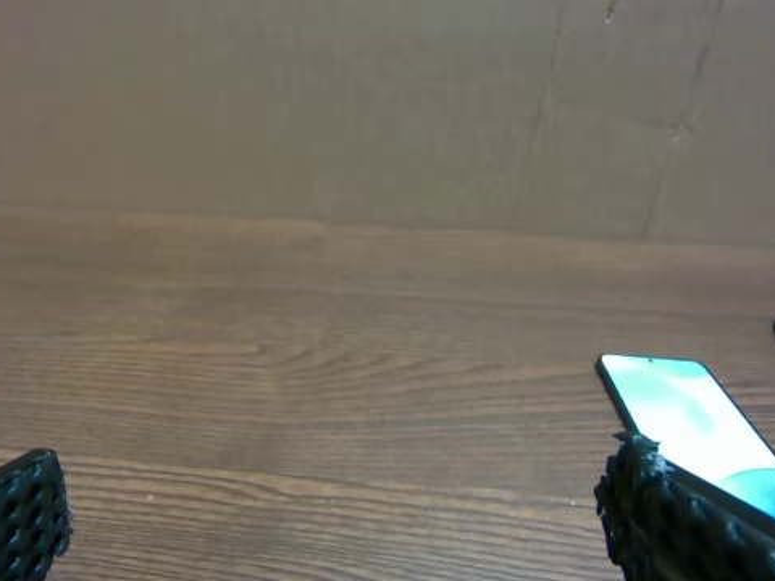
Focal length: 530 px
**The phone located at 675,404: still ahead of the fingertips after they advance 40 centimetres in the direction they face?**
nope

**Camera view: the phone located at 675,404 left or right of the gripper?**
right

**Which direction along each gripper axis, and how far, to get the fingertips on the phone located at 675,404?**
23.7 centimetres to the right; 14.7 centimetres down; 20.7 centimetres forward

